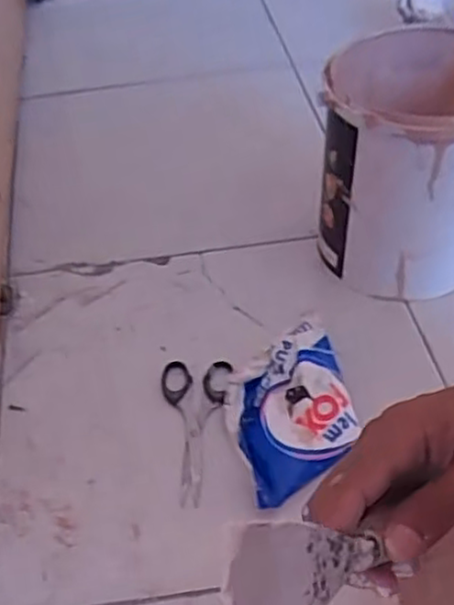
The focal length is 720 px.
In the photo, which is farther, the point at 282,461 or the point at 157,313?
the point at 157,313

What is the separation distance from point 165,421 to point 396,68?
1.350 feet

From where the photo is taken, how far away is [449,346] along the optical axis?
744 millimetres

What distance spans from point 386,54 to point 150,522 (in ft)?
1.618

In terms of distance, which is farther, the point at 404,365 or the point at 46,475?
the point at 404,365

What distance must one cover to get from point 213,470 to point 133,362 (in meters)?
0.151

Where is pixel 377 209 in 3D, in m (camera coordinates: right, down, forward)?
(0.135, -0.080, 0.679)

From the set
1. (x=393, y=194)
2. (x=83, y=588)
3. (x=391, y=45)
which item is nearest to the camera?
(x=83, y=588)

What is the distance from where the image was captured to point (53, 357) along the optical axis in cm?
68.4

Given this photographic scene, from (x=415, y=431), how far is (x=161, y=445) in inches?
12.91

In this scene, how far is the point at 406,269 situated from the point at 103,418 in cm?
32.4

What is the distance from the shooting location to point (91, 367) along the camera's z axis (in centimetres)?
67.8

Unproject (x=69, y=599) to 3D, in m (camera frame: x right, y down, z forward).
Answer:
(-0.117, 0.219, 0.499)

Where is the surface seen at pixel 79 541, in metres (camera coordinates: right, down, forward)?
(-0.116, 0.186, 0.536)

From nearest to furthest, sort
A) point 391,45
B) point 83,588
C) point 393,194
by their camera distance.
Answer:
point 83,588 → point 393,194 → point 391,45

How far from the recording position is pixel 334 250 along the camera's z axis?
747mm

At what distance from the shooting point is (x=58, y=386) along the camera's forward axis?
658mm

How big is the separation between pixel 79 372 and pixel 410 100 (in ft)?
1.326

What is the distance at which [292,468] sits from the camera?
1.864 feet

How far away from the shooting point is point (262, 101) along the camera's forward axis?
1085 millimetres

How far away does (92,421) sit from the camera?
63.2 cm

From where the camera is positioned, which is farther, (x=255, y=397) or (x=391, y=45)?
(x=391, y=45)

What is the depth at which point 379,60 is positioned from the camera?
0.737 meters
